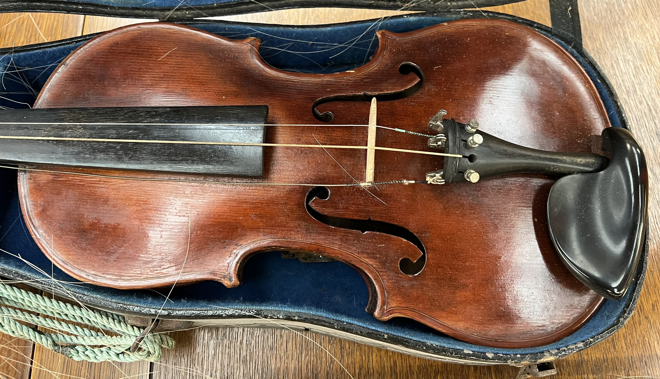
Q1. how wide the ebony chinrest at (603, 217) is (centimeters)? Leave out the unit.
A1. 5.6

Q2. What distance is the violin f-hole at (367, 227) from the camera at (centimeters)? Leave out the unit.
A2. 28.6

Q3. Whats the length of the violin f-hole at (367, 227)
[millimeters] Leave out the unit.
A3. 81

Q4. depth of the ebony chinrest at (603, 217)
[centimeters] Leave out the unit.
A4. 26.9

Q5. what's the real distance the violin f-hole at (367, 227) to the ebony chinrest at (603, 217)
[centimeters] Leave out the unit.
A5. 13.4

